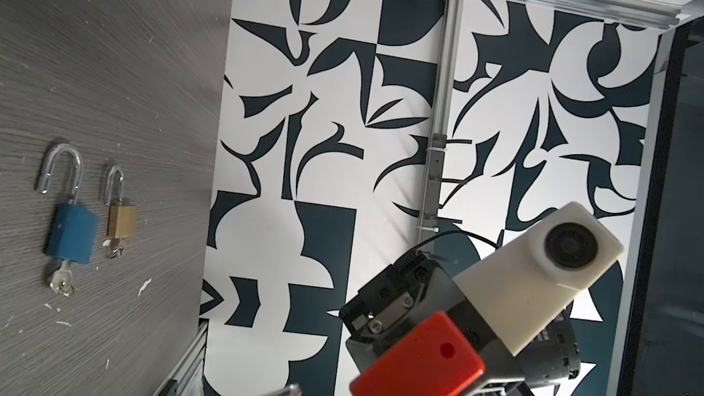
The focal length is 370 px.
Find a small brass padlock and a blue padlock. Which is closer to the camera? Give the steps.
Small brass padlock: at (121, 211), depth ≈ 33.4 cm
Blue padlock: at (70, 246), depth ≈ 25.7 cm
Compare the depths: 25.7 < 33.4
Closer to the camera: blue padlock
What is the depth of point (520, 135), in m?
0.812
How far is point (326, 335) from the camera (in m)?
0.804
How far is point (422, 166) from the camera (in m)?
0.801
